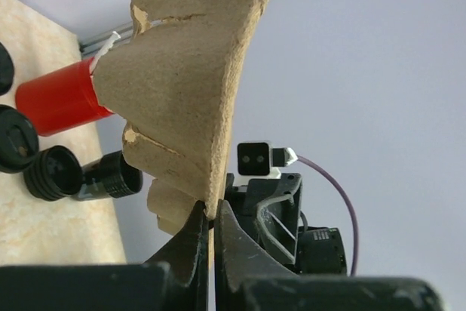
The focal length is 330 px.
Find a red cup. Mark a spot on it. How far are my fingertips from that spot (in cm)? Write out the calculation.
Where the fingertips would meet: at (212, 208), depth ≈ 14.9 cm
Red cup: at (56, 98), depth ≈ 55.7 cm
Ahead = object depth − fingertip depth = 55.7 − 14.9 = 40.8 cm
Right of the fingertips ≈ -26.6 cm
Down from the fingertips ≈ -13.5 cm
Straight-line distance = √(ahead² + right² + down²) = √(40.8² + (-26.6)² + (-13.5)²) = 50.5 cm
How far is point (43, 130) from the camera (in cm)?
59.6
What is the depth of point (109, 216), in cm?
76.1
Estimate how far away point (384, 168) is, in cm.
69.6
